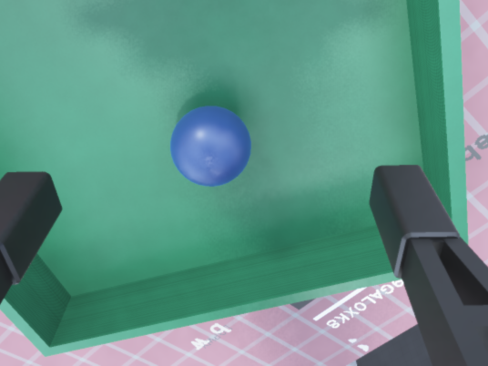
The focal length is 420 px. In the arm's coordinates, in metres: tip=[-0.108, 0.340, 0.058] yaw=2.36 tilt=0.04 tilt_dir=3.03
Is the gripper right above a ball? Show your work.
Ball: at (210, 146)
Going straight down, the gripper lands at: (228, 40)
Offset right in the picture ~ -0.008 m
Offset up in the picture ~ -0.032 m
Picture right, in the arm's axes = (cos(yaw), sin(yaw)) = (cos(2.36), sin(2.36)) = (-0.710, 0.704)
Picture up, in the arm's axes = (-sin(yaw), cos(yaw)) = (-0.704, -0.710)
Move = offset right * picture right + offset up * picture up = -0.008 * (-0.710, 0.704) + (-0.032) * (-0.704, -0.710) = (0.028, 0.017) m
Target = tip + move = (-0.108, 0.340) + (0.028, 0.017) = (-0.080, 0.357) m
Length of the move = sqrt(0.028**2 + 0.017**2) = 0.033 m
Lined up (within 0.02 m)? 0.033 >= 0.02, so no
